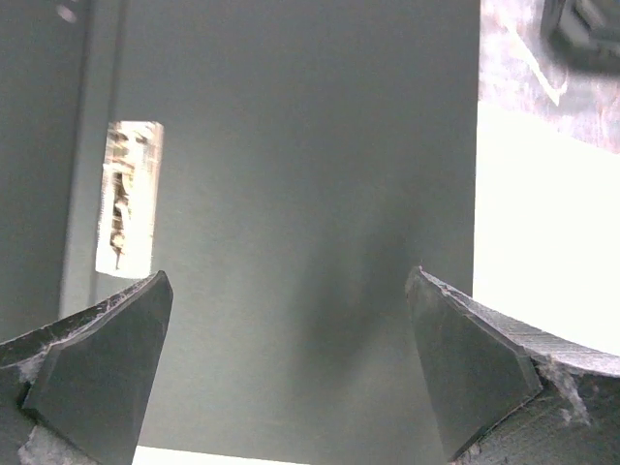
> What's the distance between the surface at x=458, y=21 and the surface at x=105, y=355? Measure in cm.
28.2 centimetres
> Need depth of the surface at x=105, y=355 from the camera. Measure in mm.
95 millimetres
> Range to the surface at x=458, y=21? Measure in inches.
10.8 inches
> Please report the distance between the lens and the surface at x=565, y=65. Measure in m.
0.267 metres
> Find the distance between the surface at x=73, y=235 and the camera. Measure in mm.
268 millimetres
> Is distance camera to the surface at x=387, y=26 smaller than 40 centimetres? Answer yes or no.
yes
